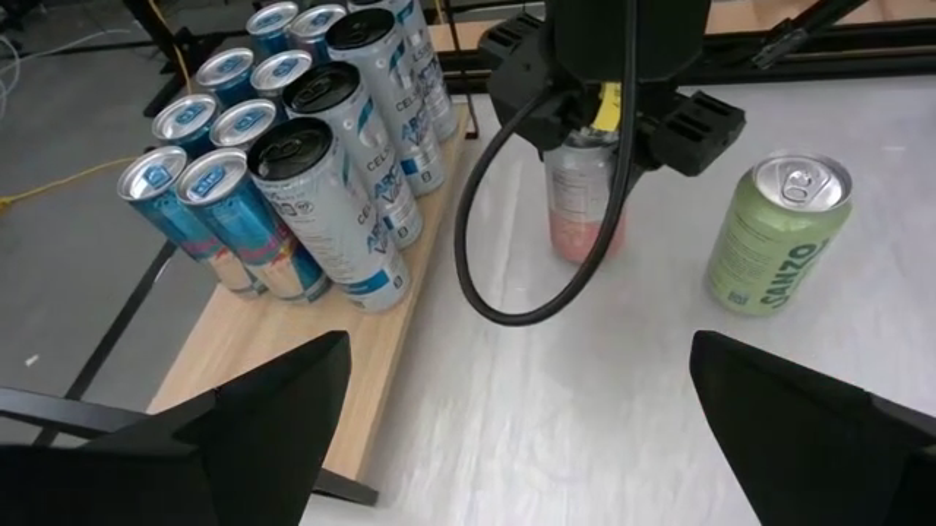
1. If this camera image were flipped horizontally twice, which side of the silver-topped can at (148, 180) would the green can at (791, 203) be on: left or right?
Right.
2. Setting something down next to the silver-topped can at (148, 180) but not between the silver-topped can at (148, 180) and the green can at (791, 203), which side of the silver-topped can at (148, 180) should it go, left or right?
Left.
